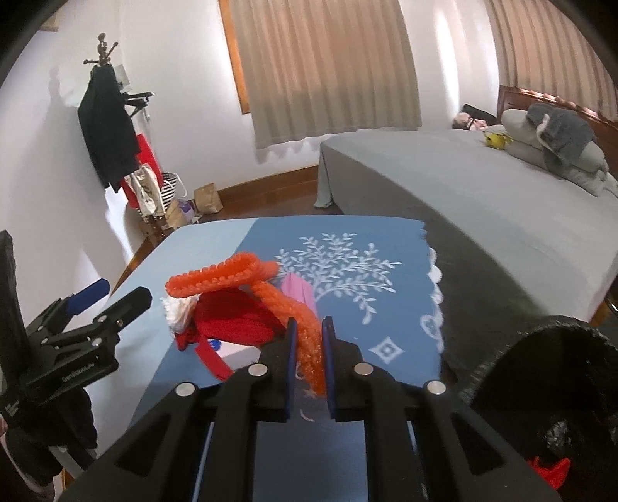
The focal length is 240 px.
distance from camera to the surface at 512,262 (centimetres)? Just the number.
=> 34.3
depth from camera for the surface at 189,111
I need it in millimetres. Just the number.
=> 1535
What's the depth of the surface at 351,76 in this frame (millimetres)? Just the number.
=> 1581
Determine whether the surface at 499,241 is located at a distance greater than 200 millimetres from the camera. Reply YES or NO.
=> YES
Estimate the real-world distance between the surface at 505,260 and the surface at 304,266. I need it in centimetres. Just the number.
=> 39.8
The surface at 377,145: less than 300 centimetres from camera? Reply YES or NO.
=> YES
